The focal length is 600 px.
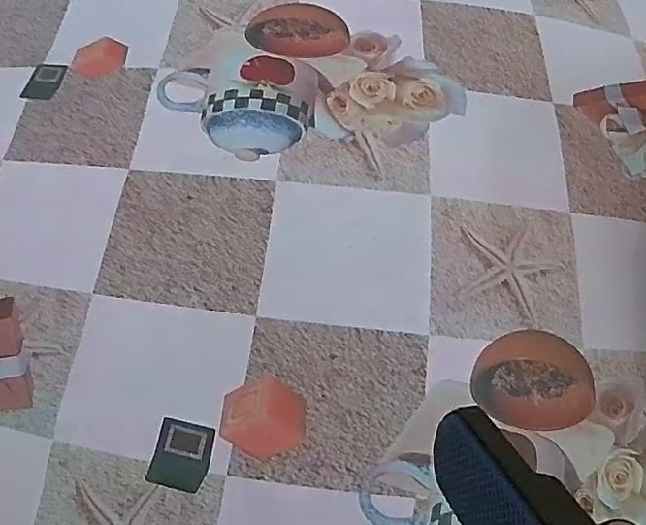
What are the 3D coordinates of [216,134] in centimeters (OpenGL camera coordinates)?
(-4.7, 5.8, -26.3)

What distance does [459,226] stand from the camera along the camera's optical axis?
24.7cm

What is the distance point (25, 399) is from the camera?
0.672 feet

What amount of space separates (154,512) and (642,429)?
191mm

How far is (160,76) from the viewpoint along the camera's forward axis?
0.909 ft

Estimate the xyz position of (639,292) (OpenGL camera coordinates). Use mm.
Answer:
(142, -14, -238)

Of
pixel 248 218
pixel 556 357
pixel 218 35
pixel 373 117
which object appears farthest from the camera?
pixel 218 35

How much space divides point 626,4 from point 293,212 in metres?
0.259

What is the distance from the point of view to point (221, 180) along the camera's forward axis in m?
0.252

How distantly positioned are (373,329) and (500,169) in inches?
3.79

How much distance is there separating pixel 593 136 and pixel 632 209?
0.135ft

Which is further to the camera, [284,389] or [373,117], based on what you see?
[373,117]

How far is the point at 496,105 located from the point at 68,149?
207 millimetres

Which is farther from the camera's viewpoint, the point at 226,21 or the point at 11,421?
the point at 226,21

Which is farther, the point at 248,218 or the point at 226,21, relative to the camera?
the point at 226,21

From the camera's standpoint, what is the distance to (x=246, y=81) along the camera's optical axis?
0.276 m

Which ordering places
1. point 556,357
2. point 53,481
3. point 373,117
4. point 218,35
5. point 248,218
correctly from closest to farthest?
1. point 53,481
2. point 556,357
3. point 248,218
4. point 373,117
5. point 218,35

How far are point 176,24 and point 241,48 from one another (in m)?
0.041

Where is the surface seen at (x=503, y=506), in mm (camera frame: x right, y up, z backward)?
(31, -39, -90)

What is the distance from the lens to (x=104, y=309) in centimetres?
22.4

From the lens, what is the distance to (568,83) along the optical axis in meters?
0.283

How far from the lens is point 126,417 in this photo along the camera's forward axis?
0.205 metres

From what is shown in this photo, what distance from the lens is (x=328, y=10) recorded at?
0.299 metres
